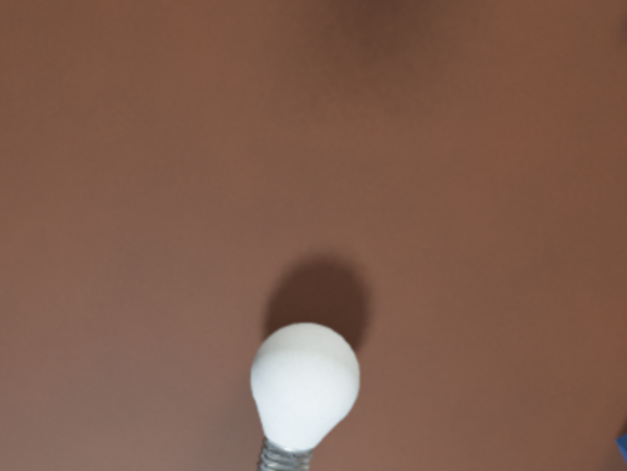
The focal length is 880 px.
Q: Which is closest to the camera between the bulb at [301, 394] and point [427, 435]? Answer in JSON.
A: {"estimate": "bulb at [301, 394]"}
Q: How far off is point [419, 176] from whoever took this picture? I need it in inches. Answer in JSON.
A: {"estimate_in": 7.8}
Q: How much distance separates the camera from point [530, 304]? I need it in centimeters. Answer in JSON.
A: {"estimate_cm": 20.6}
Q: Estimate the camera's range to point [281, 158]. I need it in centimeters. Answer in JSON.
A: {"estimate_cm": 19.7}
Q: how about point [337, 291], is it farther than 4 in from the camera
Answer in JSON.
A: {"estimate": true}
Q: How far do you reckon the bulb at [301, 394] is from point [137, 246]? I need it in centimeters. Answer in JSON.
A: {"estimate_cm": 5.1}
